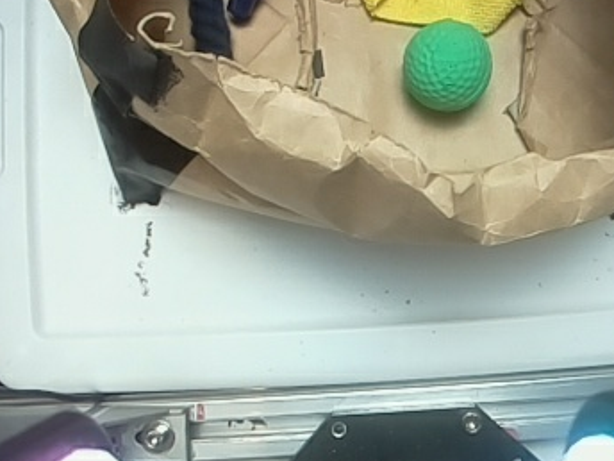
**Report the depth value at the spot at pixel (x=165, y=393). [inches] Just the number.**
12.0

**Guess how far the spot at pixel (x=322, y=68) is from the lens. [inches] Just the number.**
11.7

**What distance is there between the spot at pixel (x=165, y=393) and the spot at pixel (x=236, y=0) (inches)? Just the number.**
8.0

**Estimate how far from the lens the spot at pixel (x=236, y=0) is. [inches] Just the number.**
11.5

**What's the depth of the spot at pixel (x=393, y=22) in this frame (inches)? Just the number.**
11.7

